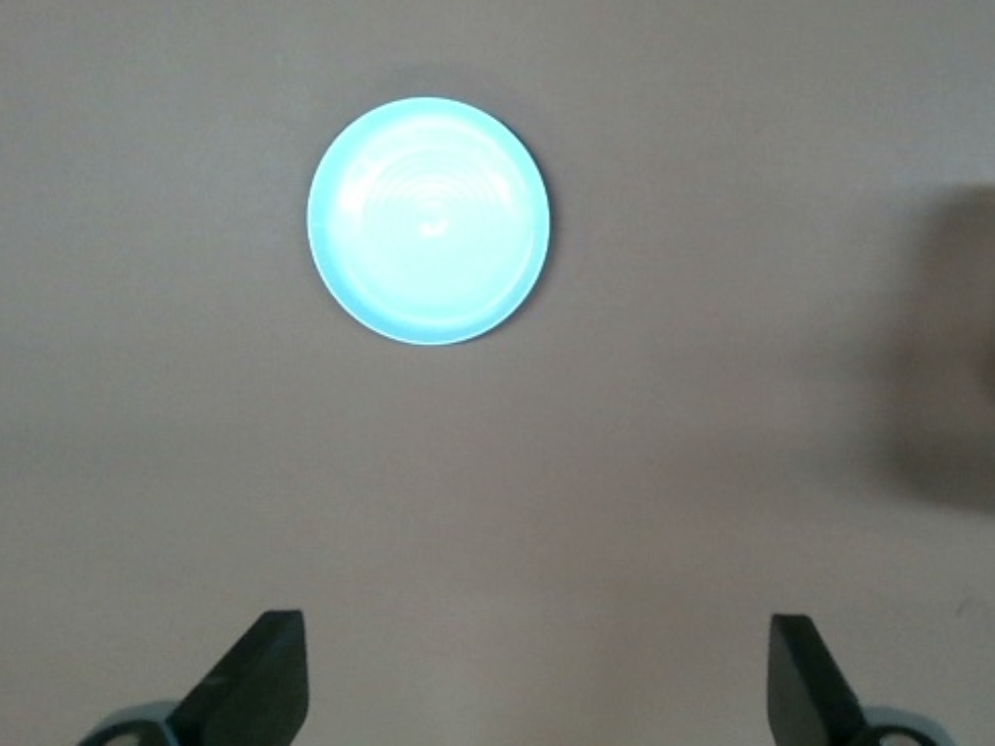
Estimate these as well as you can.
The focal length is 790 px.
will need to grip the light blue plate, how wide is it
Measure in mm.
184

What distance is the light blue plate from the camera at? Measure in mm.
603

